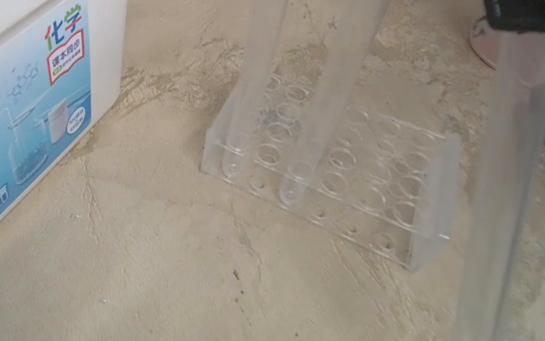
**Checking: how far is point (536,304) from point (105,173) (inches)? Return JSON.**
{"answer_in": 9.8}

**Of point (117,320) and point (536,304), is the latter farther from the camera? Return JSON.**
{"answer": true}

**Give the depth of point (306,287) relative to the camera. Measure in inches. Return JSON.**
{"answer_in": 10.2}

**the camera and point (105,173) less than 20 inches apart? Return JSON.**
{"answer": true}

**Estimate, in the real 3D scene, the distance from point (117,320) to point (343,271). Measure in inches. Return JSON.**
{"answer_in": 5.1}

